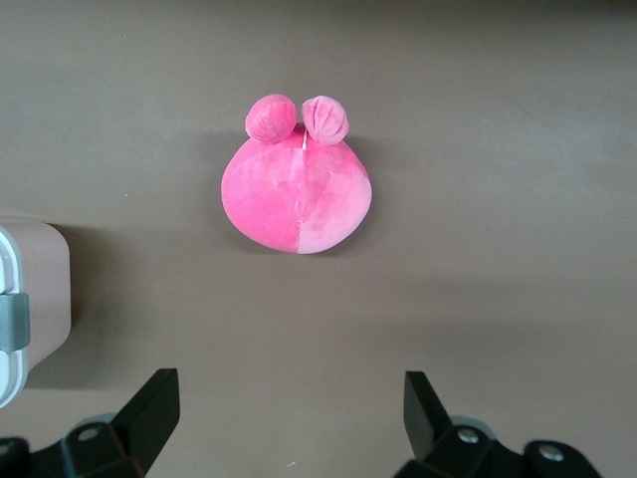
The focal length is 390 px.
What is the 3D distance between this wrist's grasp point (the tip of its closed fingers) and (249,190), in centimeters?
31.5

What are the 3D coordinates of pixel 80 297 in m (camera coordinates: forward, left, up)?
(0.576, 0.364, -0.086)

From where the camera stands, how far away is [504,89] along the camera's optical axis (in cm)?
55.4

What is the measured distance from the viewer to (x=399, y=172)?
56.6 cm

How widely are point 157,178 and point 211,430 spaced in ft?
1.32

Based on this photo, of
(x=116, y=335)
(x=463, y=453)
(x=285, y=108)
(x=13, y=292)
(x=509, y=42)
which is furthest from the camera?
(x=116, y=335)

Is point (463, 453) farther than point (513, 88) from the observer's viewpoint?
No

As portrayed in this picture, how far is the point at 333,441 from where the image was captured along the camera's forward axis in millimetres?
622

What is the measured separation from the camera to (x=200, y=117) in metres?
0.55

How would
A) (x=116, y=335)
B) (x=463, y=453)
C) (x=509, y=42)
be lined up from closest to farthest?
1. (x=463, y=453)
2. (x=509, y=42)
3. (x=116, y=335)

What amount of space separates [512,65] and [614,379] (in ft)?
1.73

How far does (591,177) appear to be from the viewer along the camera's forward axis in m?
0.58

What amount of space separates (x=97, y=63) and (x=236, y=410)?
55.3 centimetres

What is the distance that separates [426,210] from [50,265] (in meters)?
0.52

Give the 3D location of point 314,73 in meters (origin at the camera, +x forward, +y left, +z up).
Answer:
(0.543, 0.010, 0.237)

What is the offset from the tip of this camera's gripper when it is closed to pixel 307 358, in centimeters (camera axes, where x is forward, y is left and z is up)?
(43.7, 1.1, -12.5)

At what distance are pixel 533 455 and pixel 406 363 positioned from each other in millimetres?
533

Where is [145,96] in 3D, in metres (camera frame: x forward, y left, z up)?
(0.540, 0.248, 0.204)

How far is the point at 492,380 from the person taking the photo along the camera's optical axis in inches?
24.23

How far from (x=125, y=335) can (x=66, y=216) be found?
7.75 inches

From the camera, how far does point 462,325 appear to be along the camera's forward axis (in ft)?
1.97

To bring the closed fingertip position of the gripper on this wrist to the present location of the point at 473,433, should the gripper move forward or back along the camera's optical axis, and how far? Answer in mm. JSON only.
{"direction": "back", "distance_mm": 62}

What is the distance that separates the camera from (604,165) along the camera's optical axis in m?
0.57

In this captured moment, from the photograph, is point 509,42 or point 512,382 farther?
point 512,382

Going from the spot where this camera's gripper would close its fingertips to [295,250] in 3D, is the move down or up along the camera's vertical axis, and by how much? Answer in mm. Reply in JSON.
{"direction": "up", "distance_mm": 48}

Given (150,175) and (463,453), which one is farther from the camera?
(150,175)

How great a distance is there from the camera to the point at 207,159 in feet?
1.82
